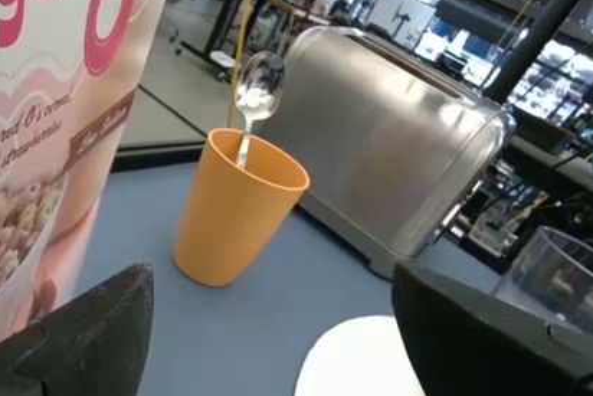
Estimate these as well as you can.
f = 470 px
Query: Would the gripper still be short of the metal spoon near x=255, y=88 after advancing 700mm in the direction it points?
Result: No.
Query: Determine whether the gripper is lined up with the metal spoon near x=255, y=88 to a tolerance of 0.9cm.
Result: No.
